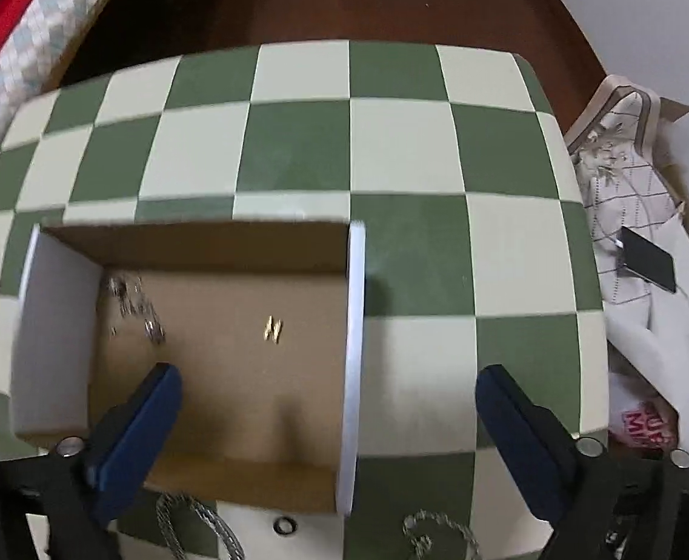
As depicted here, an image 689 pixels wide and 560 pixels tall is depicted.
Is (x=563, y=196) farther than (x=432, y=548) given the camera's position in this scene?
Yes

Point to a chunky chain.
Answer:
[197,547]

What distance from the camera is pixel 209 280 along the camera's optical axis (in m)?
0.216

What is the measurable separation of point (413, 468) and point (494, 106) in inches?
10.10

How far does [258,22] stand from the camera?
33.55 inches

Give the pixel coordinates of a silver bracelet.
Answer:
[440, 542]

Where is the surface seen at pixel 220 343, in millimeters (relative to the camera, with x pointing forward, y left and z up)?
(207, 72, -38)

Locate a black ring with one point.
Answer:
(283,524)

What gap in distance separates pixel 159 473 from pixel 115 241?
0.122m

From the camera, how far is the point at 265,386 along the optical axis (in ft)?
0.659

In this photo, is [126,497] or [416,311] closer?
[126,497]

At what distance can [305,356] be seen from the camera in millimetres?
205

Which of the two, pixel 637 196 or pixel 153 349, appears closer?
pixel 153 349

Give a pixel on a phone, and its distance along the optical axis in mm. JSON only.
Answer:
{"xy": [645, 263], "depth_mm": 454}

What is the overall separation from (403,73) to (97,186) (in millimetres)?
255

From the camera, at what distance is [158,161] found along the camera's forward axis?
239 mm

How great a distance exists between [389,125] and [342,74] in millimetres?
62

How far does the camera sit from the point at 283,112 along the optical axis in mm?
247

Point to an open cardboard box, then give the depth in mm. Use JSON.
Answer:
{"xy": [352, 336], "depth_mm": 139}

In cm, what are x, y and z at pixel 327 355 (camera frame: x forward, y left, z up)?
(20.5, 0.9, -4.2)

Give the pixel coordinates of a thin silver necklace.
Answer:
[154,330]

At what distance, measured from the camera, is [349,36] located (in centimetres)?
82.9

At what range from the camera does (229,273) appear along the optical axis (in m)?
0.217
